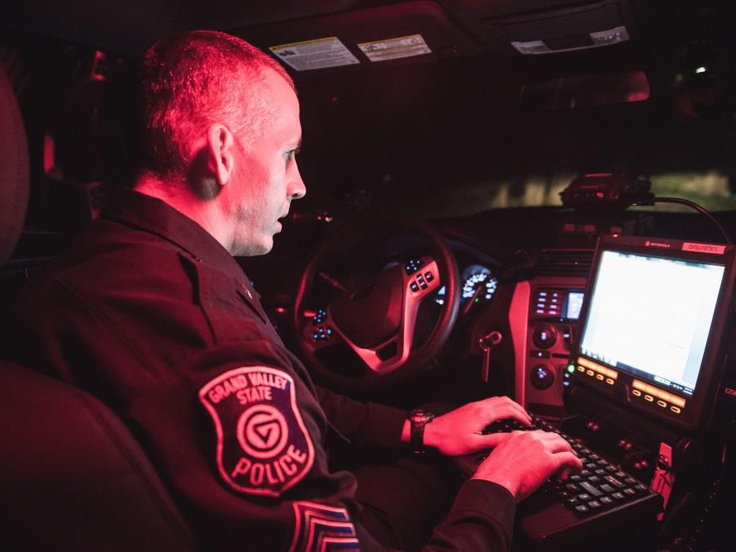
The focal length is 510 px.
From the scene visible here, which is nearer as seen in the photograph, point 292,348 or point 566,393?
point 566,393

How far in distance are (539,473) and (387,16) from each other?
1.45 m

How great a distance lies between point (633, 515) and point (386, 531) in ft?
1.71

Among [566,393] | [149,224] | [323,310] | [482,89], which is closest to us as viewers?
[149,224]

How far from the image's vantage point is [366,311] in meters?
1.74

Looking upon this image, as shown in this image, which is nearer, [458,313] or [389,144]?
[458,313]

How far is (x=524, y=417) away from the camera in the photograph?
1.30 m

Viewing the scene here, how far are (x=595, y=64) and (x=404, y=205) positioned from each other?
115cm

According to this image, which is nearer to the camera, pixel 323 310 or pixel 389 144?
pixel 323 310

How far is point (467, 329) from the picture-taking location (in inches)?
73.8

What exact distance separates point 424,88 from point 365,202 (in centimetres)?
74

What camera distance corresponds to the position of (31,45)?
80.7 inches

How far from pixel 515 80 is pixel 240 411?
217 cm

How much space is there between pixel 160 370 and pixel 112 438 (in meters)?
0.12

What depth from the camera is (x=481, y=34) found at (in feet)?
5.77

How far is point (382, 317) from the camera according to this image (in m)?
1.70

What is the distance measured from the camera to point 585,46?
1767 mm

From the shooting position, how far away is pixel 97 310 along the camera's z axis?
0.69 meters

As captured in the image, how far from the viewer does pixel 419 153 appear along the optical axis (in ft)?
9.04

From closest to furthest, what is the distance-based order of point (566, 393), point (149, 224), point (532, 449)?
point (149, 224), point (532, 449), point (566, 393)

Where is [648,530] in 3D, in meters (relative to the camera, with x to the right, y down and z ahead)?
(0.58, 0.53, 1.05)

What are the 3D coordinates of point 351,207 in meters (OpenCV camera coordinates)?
(-0.09, -0.39, 2.92)

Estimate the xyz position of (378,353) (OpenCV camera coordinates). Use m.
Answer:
(0.04, 0.26, 1.69)
